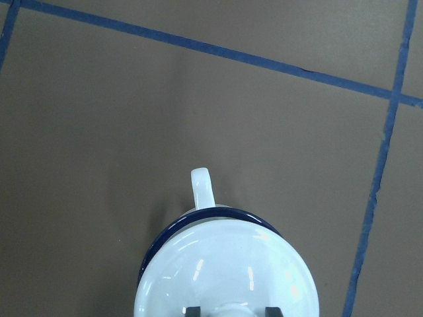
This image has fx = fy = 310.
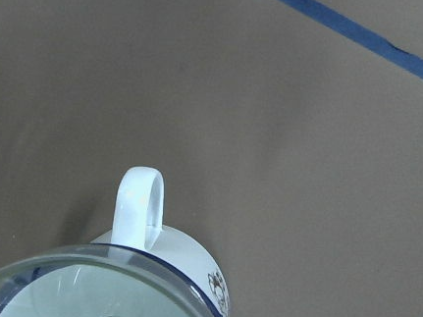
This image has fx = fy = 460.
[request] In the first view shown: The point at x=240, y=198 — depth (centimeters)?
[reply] The distance from the camera to the point at x=240, y=198 is 30.6 cm.
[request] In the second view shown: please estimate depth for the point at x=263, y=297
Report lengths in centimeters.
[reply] The distance between the camera and the point at x=263, y=297 comes out to 26.9 cm.
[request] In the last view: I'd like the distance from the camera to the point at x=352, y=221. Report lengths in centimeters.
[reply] The estimated depth of the point at x=352, y=221 from the camera is 26.5 cm.
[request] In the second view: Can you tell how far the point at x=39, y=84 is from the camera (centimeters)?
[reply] Seen from the camera, the point at x=39, y=84 lies at a depth of 27.2 cm.
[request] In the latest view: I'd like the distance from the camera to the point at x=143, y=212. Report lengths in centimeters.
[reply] The distance between the camera and the point at x=143, y=212 comes out to 20.1 cm.
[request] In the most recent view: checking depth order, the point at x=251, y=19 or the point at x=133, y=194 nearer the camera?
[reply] In the depth comparison of the point at x=251, y=19 and the point at x=133, y=194, the closer one is the point at x=133, y=194.
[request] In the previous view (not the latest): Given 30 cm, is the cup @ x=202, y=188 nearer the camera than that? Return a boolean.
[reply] true
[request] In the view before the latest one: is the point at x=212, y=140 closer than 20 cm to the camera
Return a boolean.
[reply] false
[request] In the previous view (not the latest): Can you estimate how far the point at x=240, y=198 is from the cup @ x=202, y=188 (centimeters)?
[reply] The real-world distance between the cup @ x=202, y=188 and the point at x=240, y=198 is approximately 8.2 cm.
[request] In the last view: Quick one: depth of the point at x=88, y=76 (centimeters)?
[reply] By my estimate, the point at x=88, y=76 is 27.1 cm from the camera.
